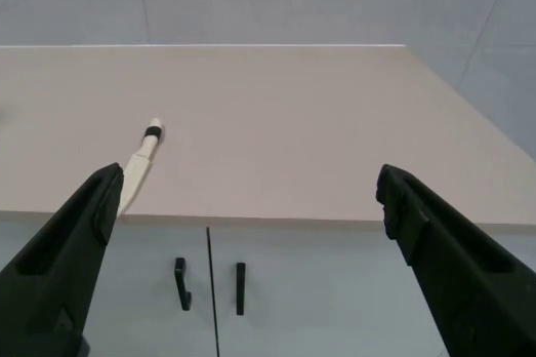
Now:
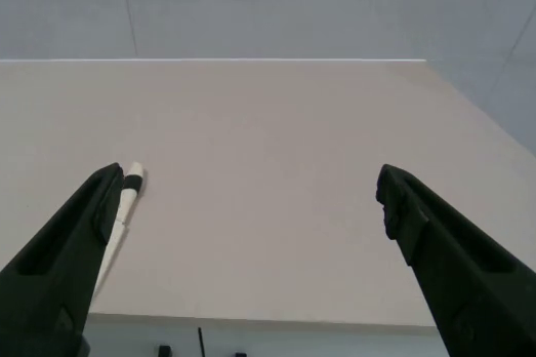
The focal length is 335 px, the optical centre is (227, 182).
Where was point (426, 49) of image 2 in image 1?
[405, 38]
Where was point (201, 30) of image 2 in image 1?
[206, 22]
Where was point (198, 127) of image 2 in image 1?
[206, 95]
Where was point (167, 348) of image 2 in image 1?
[182, 260]
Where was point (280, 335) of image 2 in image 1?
[274, 240]
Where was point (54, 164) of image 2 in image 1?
[87, 122]
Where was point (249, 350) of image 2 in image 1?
[250, 260]
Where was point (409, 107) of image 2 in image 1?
[385, 79]
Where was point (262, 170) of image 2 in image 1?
[260, 124]
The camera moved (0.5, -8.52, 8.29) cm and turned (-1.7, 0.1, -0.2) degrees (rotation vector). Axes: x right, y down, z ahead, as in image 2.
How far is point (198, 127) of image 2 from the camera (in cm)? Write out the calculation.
Match in image 1: (206, 95)
Lens distortion: small
Corrected for the turn = (206, 95) rotated by (1.7, -0.1, 0.2) degrees = (206, 84)
Shift in y = 84 − 127 = -43 px
Pixels from centre = 84 − 182 = -98 px
Depth = (focal length × move down − pixels from centre × move ahead) / shift = (335 × (-8.52) − (-98) × 8.29) / (-43) = (-2854.2 − (-812.42)) / (-43) = -2041.78 / (-43) = 47.5 cm
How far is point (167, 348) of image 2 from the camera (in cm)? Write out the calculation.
Match in image 1: (182, 260)
Lens distortion: small
Corrected for the turn = (182, 260) rotated by (1.7, -0.1, 0.2) degrees = (181, 249)
Shift in y = 249 − 348 = -99 px
Pixels from centre = 249 − 182 = 67 px
Depth = (focal length × move down − pixels from centre × move ahead) / shift = (335 × (-8.52) − 67 × 8.29) / (-99) = (-2854.2 − 555.43) / (-99) = -3409.63 / (-99) = 34.4 cm
